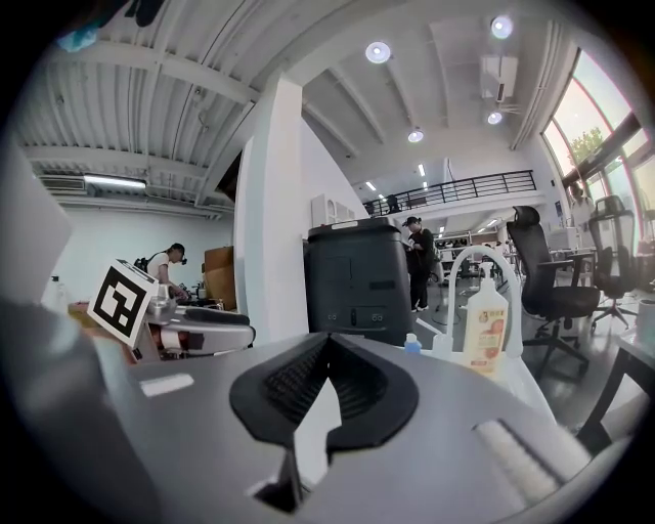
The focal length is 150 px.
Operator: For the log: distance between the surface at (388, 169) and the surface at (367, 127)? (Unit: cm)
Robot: Roughly 167.0 centimeters
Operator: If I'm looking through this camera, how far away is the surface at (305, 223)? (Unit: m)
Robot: Roughly 2.099 meters
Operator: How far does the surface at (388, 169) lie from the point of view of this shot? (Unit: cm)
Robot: Roughly 509.4 centimeters
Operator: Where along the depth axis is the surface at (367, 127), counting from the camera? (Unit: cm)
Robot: Roughly 428.1 centimeters
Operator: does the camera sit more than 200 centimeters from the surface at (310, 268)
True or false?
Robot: False
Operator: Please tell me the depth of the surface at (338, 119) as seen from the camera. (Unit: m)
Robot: Roughly 3.928 meters
